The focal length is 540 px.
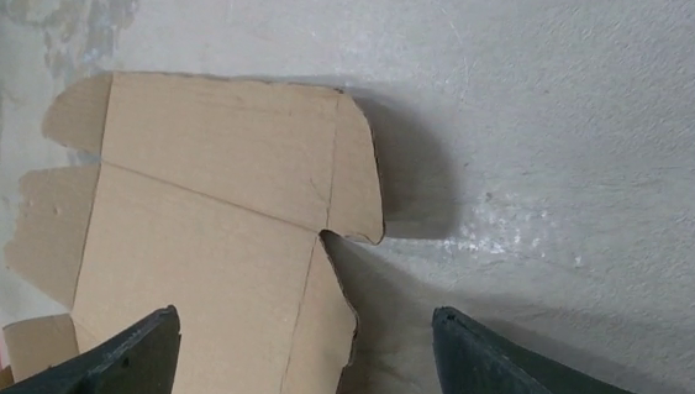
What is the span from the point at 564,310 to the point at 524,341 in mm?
15

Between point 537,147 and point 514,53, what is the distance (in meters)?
0.027

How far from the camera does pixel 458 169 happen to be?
163 mm

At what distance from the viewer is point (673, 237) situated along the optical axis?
0.129m

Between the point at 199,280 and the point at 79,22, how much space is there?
0.643 ft

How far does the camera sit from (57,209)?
0.343m

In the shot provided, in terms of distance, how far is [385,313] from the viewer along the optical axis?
0.179m

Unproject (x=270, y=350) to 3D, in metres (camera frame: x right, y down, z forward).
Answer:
(-0.031, 0.061, 0.211)

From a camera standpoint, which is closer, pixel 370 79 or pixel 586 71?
pixel 586 71

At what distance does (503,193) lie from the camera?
0.155 m

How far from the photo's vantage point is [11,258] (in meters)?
0.396

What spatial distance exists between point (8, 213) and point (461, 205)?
386mm

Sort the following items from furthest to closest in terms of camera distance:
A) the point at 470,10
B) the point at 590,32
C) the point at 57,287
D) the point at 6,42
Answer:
the point at 6,42 > the point at 57,287 > the point at 470,10 > the point at 590,32

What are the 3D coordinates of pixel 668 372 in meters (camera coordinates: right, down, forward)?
(0.075, 0.041, 0.129)

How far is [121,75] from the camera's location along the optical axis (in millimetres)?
290

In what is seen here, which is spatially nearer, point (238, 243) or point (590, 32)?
point (590, 32)

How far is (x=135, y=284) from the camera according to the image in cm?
28.0

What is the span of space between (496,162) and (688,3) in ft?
0.187

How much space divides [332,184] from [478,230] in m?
0.054

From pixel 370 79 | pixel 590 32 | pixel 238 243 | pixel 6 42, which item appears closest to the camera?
pixel 590 32

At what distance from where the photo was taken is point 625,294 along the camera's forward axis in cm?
13.5

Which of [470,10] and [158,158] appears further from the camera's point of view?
[158,158]

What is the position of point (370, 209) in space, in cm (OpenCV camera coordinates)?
(0.7, 0.4, 17.6)
